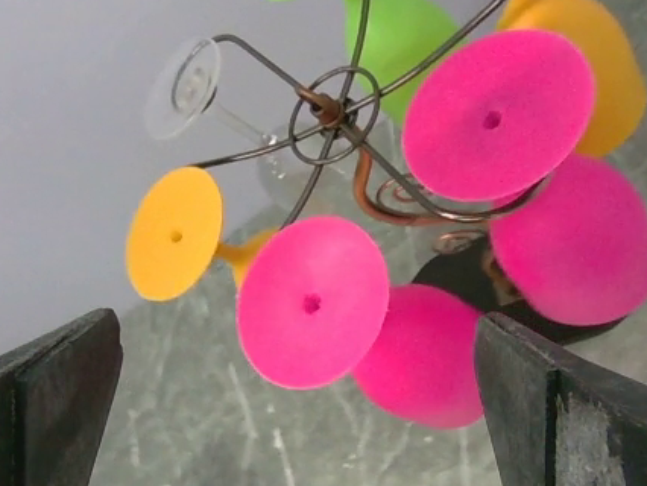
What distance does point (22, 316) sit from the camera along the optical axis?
0.807 meters

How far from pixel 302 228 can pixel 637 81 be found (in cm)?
23.0

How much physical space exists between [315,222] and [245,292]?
4.5cm

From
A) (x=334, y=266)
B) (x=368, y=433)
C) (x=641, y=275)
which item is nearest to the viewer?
(x=334, y=266)

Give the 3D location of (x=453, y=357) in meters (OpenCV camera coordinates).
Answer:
(0.069, 0.061, 0.316)

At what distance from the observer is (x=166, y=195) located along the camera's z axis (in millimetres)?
335

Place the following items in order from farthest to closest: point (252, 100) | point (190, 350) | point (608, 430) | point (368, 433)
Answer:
point (190, 350), point (252, 100), point (368, 433), point (608, 430)

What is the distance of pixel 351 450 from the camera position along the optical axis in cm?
59.4

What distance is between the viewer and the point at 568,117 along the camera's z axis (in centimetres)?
21.2

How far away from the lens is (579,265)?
298 millimetres

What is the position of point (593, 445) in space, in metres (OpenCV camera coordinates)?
(0.039, 0.029, 0.086)

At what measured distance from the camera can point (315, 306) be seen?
26.0 cm

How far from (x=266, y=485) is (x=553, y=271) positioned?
45.2 centimetres

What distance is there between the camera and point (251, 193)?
755mm

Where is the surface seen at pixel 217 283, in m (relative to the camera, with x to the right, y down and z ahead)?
(-0.139, 0.053, 0.785)

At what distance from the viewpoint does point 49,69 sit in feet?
1.758

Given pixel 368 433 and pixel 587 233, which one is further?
pixel 368 433

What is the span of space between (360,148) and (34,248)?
0.535 meters

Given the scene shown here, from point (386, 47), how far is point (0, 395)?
1.121 ft

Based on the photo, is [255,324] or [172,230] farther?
[172,230]

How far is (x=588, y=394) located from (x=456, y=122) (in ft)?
0.545

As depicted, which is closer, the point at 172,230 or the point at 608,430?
the point at 608,430

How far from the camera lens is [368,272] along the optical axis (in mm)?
245
